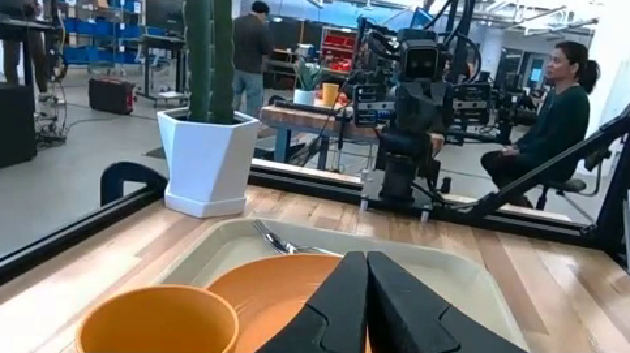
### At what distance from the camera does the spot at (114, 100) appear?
About 4950 mm.

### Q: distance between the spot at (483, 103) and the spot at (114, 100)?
About 5106 mm.

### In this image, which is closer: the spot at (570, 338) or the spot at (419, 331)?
The spot at (419, 331).

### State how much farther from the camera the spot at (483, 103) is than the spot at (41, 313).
About 200 mm.

